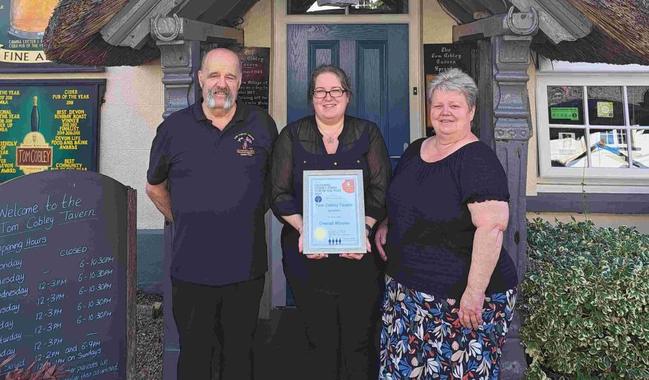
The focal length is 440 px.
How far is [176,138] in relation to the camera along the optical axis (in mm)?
2506

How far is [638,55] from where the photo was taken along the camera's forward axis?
10.7 ft

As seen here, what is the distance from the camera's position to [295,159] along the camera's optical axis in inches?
98.8

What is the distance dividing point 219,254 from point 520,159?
2.13m

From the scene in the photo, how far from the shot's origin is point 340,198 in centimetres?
240

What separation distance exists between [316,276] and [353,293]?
0.74ft

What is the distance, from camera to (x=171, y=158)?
2504 mm

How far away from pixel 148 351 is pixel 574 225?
157 inches

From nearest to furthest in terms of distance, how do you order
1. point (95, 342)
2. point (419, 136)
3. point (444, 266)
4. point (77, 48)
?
point (444, 266) < point (95, 342) < point (77, 48) < point (419, 136)

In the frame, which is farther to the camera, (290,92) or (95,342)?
(290,92)

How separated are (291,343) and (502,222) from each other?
2.31 meters

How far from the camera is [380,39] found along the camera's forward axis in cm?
430

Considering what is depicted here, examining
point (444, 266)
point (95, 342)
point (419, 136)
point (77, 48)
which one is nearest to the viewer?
point (444, 266)

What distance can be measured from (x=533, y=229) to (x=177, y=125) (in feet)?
10.6

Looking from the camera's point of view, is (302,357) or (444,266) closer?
(444,266)

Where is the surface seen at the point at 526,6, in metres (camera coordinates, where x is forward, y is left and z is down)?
(2.94, -1.34, -1.21)

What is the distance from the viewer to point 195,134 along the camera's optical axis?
8.22 ft

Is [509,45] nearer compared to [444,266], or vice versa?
[444,266]

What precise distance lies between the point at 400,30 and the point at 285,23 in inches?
43.9

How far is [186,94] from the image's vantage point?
3.20m

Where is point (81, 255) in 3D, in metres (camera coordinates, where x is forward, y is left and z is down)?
(2.56, 1.40, 0.38)

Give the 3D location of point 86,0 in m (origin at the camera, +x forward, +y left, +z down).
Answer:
(3.27, 1.75, -1.39)

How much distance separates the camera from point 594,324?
2.88m
